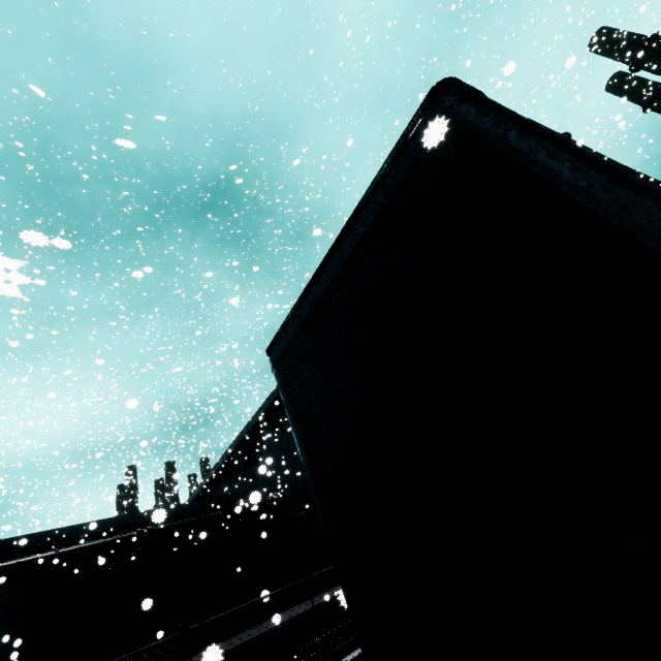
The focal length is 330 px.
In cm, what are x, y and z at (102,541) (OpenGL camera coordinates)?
(-1459, -1353, -2117)

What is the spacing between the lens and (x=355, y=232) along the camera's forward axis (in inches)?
94.2

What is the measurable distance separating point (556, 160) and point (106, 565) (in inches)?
856

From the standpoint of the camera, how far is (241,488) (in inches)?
1271

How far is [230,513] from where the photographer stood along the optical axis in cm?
2641

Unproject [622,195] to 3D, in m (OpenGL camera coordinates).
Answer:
(1.09, 0.50, -1.23)

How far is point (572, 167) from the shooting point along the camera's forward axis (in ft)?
4.50

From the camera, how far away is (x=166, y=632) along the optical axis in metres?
8.24

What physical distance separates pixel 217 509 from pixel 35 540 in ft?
37.3

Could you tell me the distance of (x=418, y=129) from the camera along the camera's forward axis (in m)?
2.02

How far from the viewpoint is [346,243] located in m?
2.46

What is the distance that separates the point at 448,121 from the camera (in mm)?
1868

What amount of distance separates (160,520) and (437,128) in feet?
16.7

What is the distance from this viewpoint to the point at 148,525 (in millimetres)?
24109

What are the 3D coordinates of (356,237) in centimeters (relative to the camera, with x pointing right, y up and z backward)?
(19, 67, -238)
